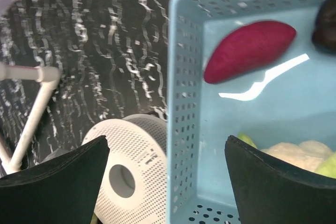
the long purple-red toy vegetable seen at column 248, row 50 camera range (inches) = 8.7
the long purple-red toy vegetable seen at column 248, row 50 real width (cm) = 5.0
